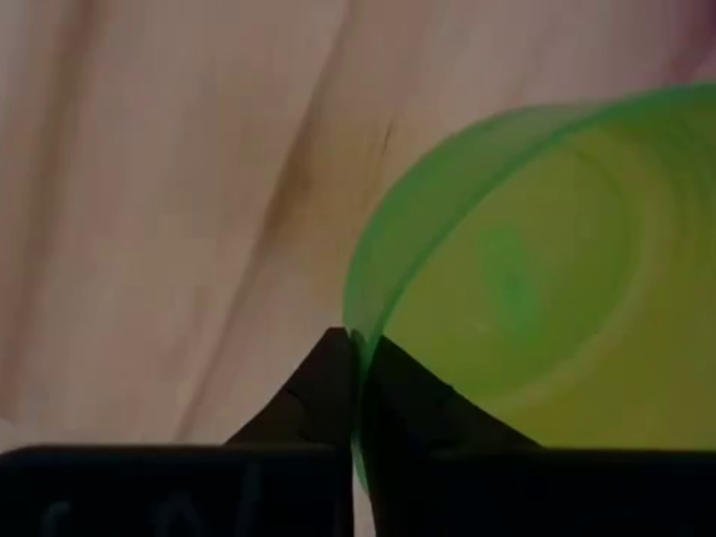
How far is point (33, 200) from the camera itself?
15.5 cm

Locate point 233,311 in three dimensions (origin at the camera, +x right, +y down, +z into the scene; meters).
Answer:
(-0.049, 0.017, 0.185)

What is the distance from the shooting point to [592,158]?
133mm

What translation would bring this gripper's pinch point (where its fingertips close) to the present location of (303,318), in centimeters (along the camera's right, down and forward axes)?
(-2.3, 0.0, 8.4)

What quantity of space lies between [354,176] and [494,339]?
7.7cm

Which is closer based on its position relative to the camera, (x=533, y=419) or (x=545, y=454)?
(x=545, y=454)

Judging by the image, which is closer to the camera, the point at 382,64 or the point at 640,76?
the point at 382,64

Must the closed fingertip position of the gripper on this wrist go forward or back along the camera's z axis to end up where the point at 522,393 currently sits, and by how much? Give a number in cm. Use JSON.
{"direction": "forward", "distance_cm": 4.0}

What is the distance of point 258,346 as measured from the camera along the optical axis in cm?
19.3

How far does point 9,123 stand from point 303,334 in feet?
0.417

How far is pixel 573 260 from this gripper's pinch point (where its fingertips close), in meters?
0.074

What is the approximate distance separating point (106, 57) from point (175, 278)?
7.7 cm

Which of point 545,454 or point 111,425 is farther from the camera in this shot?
point 111,425

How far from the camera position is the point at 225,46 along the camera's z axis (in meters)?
0.156

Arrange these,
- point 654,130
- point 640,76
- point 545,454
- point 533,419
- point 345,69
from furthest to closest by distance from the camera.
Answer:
point 640,76 → point 345,69 → point 533,419 → point 654,130 → point 545,454

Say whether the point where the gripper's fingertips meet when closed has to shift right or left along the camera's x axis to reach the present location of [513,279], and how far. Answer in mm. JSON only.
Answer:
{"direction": "right", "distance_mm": 44}

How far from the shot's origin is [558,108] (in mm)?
194

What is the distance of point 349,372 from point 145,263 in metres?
0.118

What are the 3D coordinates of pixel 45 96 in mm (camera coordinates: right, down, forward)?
(-101, -56, 147)

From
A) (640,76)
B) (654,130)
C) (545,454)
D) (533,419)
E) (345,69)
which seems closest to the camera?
(545,454)

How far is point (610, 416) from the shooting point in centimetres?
14.4

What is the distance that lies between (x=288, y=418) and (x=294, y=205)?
122 millimetres

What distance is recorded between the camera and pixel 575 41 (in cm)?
18.7

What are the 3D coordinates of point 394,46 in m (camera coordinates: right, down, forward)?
(0.012, -0.077, 0.170)

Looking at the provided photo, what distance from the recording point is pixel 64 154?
153mm

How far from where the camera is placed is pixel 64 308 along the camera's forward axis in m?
0.168

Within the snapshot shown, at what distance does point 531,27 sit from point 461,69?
1.16 inches
